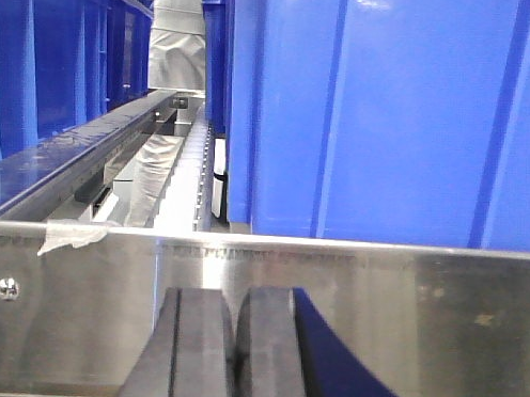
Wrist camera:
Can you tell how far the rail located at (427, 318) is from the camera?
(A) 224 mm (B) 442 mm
A
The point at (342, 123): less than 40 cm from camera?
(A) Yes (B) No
A
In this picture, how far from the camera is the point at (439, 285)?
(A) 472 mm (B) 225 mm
B
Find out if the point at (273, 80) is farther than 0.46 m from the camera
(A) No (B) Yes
A
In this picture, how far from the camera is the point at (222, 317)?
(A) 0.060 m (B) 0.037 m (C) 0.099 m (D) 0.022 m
C
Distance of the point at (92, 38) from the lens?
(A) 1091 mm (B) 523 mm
B
